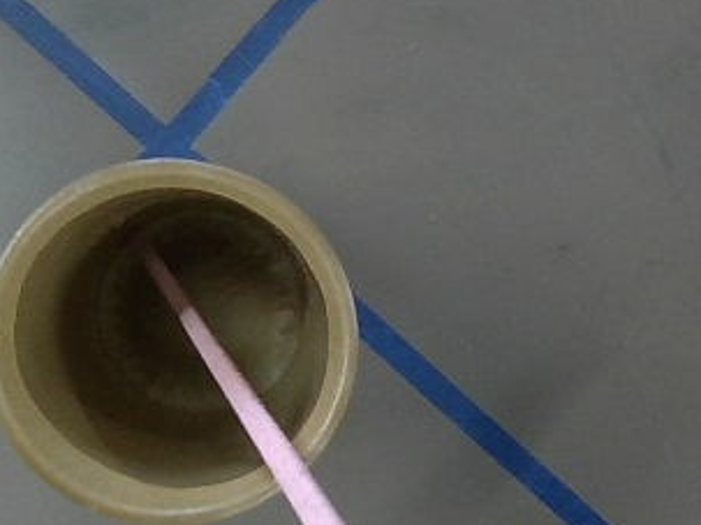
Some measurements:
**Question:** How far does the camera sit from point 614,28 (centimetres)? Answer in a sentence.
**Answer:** From the lens, point 614,28 is about 37.6 cm away.

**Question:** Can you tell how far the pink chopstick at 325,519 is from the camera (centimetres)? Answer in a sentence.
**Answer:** The distance between the lens and the pink chopstick at 325,519 is 21.4 cm.

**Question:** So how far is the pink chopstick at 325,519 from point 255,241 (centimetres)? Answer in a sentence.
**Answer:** The segment joining the pink chopstick at 325,519 and point 255,241 has a length of 15.3 cm.

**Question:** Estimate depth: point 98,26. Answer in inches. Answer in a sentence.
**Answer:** The estimated depth of point 98,26 from the camera is 14.3 in.

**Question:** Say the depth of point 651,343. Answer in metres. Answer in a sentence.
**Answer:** Point 651,343 is at a depth of 0.378 m.

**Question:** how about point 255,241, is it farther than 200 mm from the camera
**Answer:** Yes.

